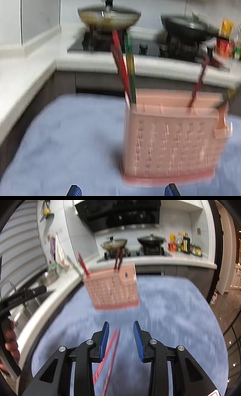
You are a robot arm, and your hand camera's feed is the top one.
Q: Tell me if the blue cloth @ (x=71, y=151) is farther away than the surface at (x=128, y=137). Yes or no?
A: yes
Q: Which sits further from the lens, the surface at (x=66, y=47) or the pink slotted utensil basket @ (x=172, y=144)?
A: surface at (x=66, y=47)
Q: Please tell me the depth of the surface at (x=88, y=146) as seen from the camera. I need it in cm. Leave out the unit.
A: 41.6
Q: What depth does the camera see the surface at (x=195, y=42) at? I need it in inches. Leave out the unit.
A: 39.5
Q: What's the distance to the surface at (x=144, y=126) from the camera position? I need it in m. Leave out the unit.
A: 0.291
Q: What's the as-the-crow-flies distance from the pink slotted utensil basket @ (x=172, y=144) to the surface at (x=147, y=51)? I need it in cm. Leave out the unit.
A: 73.3
